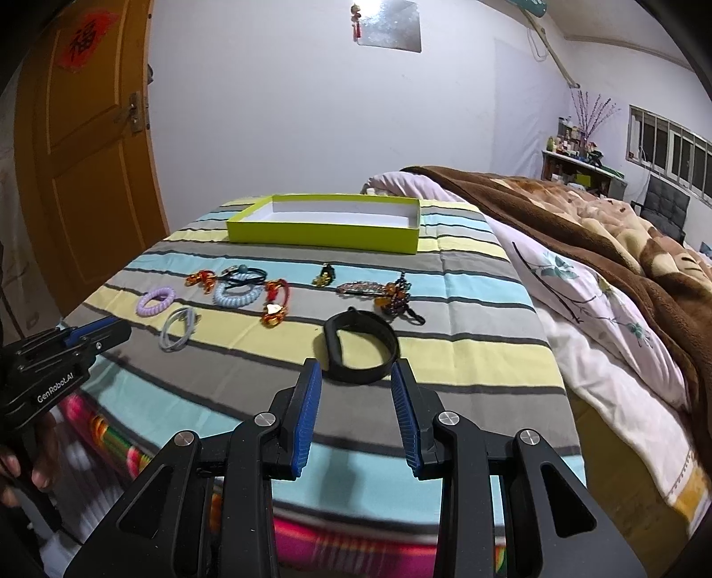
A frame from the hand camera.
nearer the camera? the black wristband at x=360, y=349 or the pale floral sheet at x=578, y=303
a. the black wristband
b. the pale floral sheet
a.
I want to know how far the spot at pixel x=475, y=183 is from the camera.
a. 28.6 in
b. 13.3 in
c. 61.4 in
a.
Need depth of the spot at pixel x=401, y=455 from the camera.
a. 12.1 in
b. 3.5 in
c. 5.3 in
d. 8.1 in
c.
How far does the camera sit from the empty lime-green box at x=321, y=234?
a. 8.8 in
b. 13.6 in
c. 5.7 in
b.
Which is at a greater distance from the camera, the spot at pixel x=422, y=228 or the spot at pixel x=509, y=445?
a. the spot at pixel x=422, y=228
b. the spot at pixel x=509, y=445
a.
distance camera the spot at pixel x=315, y=118
a. 86.2 in
b. 47.0 in
c. 158.1 in
b.
Need the closer of the spot at pixel x=262, y=204 and the spot at pixel x=250, y=78 to the camera.
a. the spot at pixel x=250, y=78
b. the spot at pixel x=262, y=204
b.
